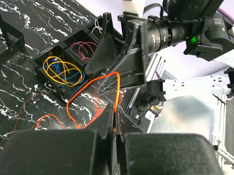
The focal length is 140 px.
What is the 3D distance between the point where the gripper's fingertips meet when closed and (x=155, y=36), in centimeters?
15.4

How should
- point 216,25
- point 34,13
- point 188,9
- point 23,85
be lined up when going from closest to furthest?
point 188,9 → point 216,25 → point 23,85 → point 34,13

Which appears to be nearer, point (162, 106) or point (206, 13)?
point (206, 13)

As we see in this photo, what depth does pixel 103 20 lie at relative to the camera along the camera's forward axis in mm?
268

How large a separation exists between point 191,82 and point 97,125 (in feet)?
1.526

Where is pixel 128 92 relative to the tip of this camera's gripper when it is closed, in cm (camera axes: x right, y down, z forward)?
(5.1, -0.2, 48.8)

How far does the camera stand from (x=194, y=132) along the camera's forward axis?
716mm

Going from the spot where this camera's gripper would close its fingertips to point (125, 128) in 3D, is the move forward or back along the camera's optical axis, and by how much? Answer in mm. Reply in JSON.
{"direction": "back", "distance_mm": 63}

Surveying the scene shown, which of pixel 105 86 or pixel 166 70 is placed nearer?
pixel 105 86

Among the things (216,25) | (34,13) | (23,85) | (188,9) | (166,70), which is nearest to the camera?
(188,9)

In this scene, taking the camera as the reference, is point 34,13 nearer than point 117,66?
No

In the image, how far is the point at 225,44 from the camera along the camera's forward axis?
0.842 ft

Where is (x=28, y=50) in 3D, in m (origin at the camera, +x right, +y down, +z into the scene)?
(-0.321, -0.138, 0.512)

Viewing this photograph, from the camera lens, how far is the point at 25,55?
0.502 metres

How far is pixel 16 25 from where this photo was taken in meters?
0.526

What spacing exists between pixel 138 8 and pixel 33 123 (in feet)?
1.430

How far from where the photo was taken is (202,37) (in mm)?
248

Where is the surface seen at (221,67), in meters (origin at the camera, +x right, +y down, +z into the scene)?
(0.516, -0.110, 0.701)

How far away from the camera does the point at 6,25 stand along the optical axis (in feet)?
1.489

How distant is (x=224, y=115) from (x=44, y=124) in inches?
38.64

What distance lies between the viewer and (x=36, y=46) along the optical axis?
1.742ft

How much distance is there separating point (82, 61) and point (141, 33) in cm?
34.8

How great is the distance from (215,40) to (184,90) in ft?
0.829

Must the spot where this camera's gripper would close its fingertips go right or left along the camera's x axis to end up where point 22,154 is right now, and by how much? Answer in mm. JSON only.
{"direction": "left", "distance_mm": 18}

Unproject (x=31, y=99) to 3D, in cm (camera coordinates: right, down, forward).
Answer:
(-28.1, 3.6, 46.1)

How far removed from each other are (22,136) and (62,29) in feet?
2.169

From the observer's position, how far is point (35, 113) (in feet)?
1.485
